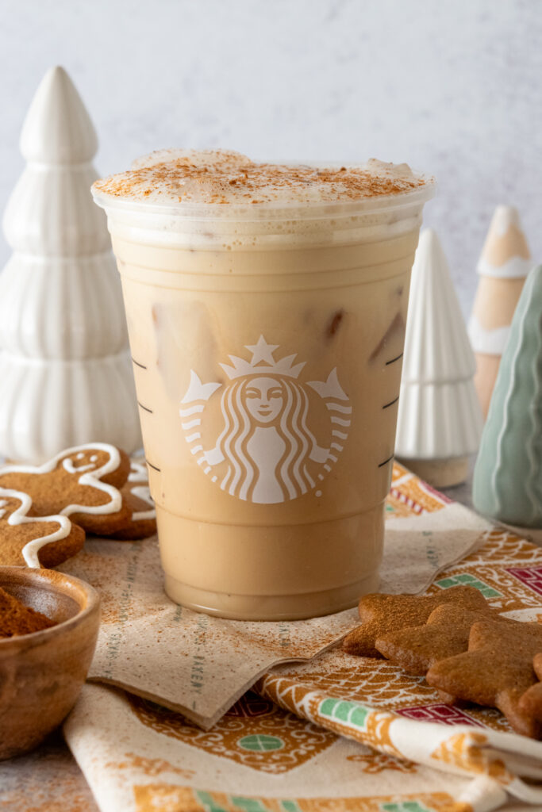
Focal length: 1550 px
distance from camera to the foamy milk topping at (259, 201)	42 cm
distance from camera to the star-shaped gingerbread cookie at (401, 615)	45 cm
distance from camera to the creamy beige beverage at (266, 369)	44 cm
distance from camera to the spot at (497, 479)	54 cm
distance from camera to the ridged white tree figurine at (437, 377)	59 cm
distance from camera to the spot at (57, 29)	80 cm
